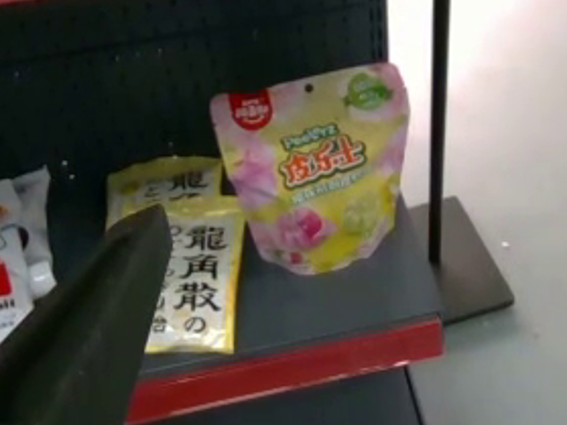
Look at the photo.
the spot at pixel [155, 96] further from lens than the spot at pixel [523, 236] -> No.
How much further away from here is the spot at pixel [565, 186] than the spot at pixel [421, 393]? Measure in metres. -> 0.29 metres.
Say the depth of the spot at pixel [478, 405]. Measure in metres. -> 1.09 metres.
